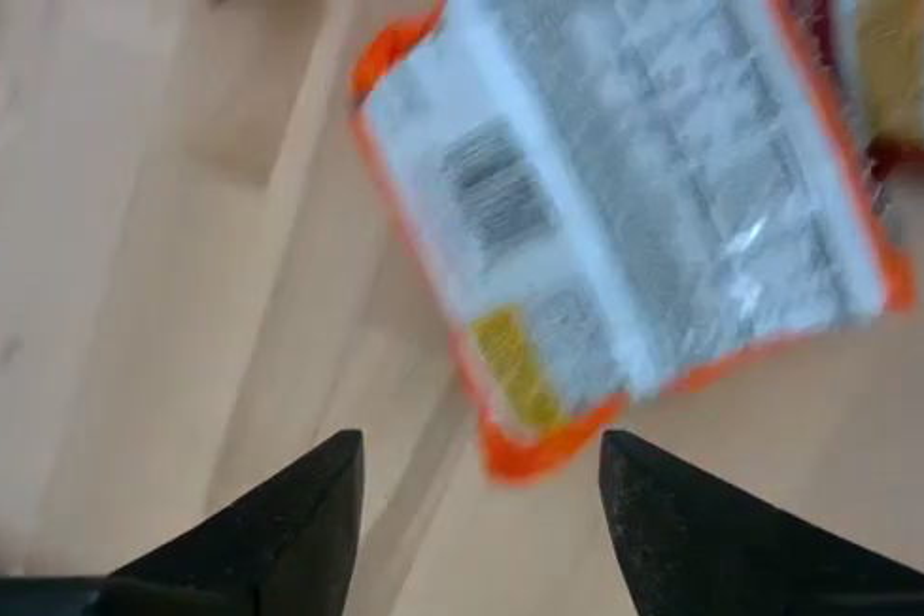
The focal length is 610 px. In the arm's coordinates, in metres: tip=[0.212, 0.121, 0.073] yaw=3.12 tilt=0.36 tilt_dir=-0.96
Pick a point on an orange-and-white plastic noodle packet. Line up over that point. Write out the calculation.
Orange-and-white plastic noodle packet: pixel (609, 150)
Going straight down, the gripper lands at: (508, 404)
Gap right in the image ≈ 0.026 m
Gap up in the image ≈ 0.065 m
Image right, in the arm's axes = (cos(yaw), sin(yaw)) = (cos(3.12), sin(3.12)) = (-1.000, 0.022)
Image up, in the arm's axes = (-sin(yaw), cos(yaw)) = (-0.022, -1.000)
Move = gap right × image right + gap up × image up = 0.026 × (-1.000, 0.022) + 0.065 × (-0.022, -1.000) = (-0.027, -0.064) m
Goal = tip + move = (0.212, 0.121) + (-0.027, -0.064) = (0.185, 0.057) m
Distance to move = √((-0.027)² + (-0.064)²) = 0.069 m
Lined up to begin with (within 0.02 m)? 0.069 ≥ 0.02, so no
